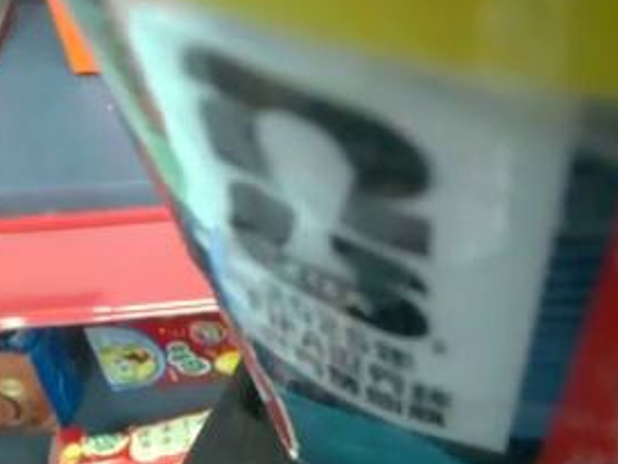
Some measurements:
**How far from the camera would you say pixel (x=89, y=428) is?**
592 millimetres.

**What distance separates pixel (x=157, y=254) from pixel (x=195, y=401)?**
402 millimetres.

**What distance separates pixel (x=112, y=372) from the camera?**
642 millimetres.

